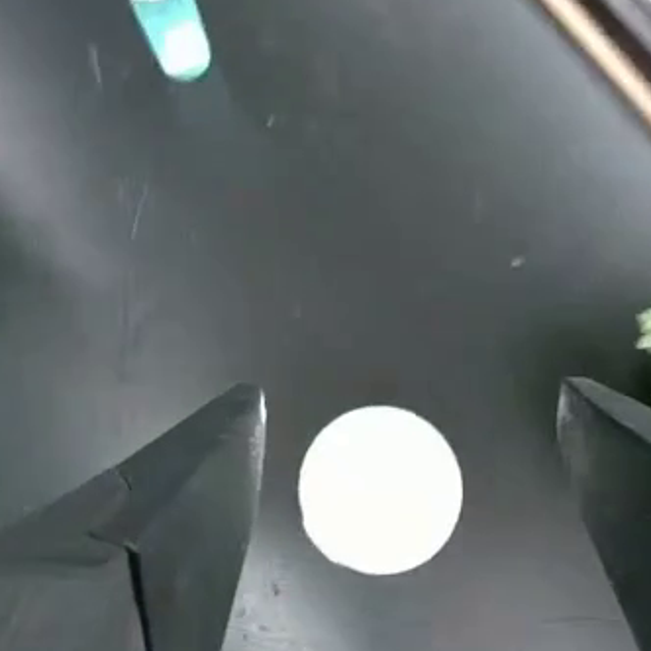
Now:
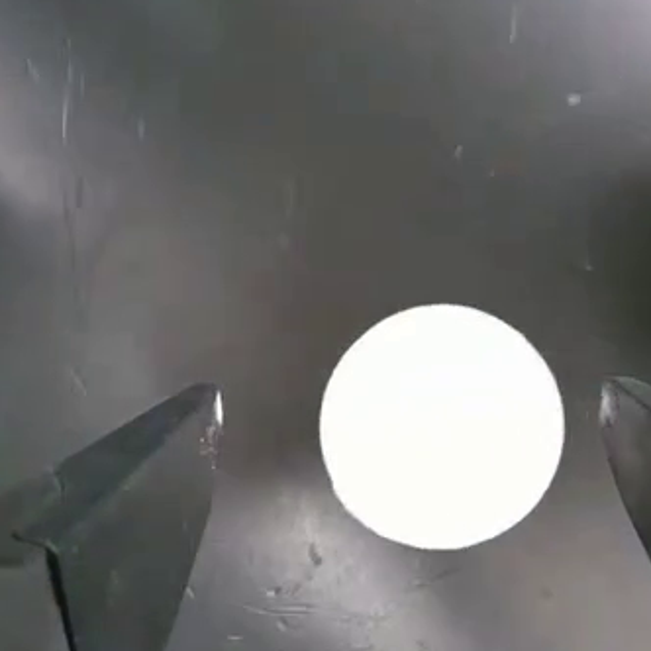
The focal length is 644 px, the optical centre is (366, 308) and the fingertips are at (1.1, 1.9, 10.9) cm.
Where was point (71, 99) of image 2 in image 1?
[140, 210]
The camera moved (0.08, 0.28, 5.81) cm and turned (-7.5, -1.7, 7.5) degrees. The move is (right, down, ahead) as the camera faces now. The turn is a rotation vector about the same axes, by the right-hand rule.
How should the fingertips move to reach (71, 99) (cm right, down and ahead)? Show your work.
Same point in image 1: (140, 210)
Lens distortion: small
Without the rotation = (140, 210) rotated by (7.5, 1.7, -7.5) degrees = (139, 153)
Disparity in x = 139 − 71 = 68 px
Pixels from centre = 139 − 366 = -227 px
Depth = (focal length × move right − pixels from centre × move ahead) ÷ disparity = (644 × 0.08 − (-227) × 5.81) ÷ 68 = (51.52 − (-1318.87)) ÷ 68 = 1370.39 ÷ 68 = 20.2 cm
Right of the camera = (x − centre x) × depth ÷ focal length = (71 − 366) × 20.2 ÷ 644 = -9.3 cm
Down from the camera = (y − centre y) × depth ÷ focal length = (99 − 308) × 20.2 ÷ 644 = -6.6 cm
From the fingertips = (right, down, depth) − fingertips = (-9.3, -6.6, 20.2) − (1.1, 1.9, 10.9) = (-10.4, -8.5, 9.3) cm
Between the fingers? no
